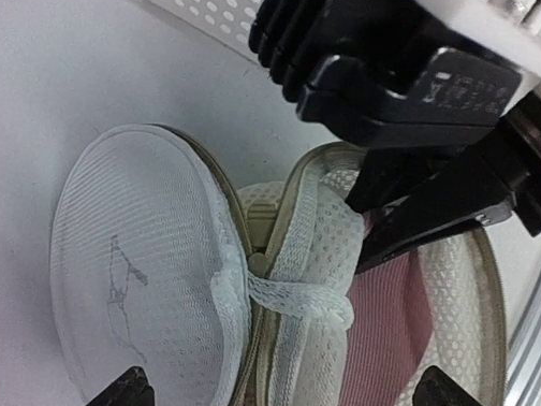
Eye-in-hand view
What depth would a depth sensor at the camera report for the bra @ x=383, y=349?
Answer: 5.8 in
What depth does the camera see the surface at x=120, y=263 at?
Answer: 6.0 in
Check whether the distance from the camera to the surface at x=83, y=186 is below 15 in. Reply YES or NO.
Answer: YES
Camera-to-surface at x=39, y=327 range?
Answer: 7.7 in
Can you see whether the surface at x=231, y=402 or the surface at x=490, y=104 is farther from the camera?
Answer: The surface at x=231, y=402
Compare the surface at x=235, y=371 with the surface at x=523, y=317: which one is closer to the camera?
Answer: The surface at x=235, y=371
